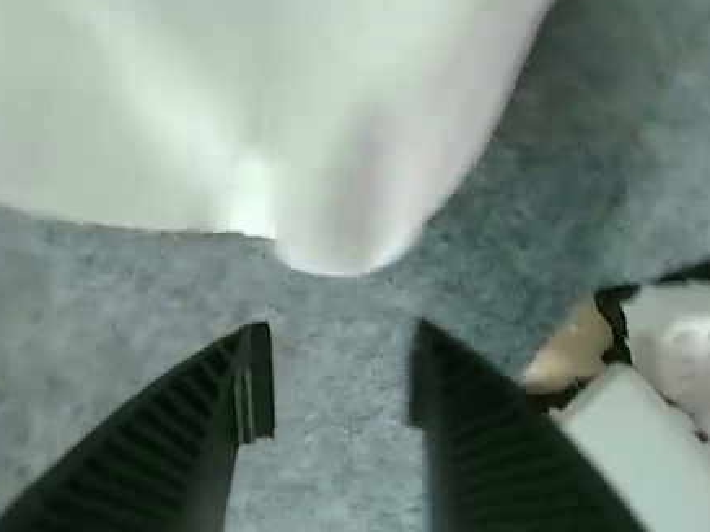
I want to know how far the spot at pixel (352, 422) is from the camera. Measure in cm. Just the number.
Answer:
20.5
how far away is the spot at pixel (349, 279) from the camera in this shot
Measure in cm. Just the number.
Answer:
17.6
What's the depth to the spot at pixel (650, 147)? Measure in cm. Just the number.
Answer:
18.2
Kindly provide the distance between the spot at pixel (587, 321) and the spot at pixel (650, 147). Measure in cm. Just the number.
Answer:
6.0
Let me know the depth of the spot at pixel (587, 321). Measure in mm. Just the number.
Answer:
222
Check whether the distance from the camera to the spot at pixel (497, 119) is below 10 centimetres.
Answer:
no
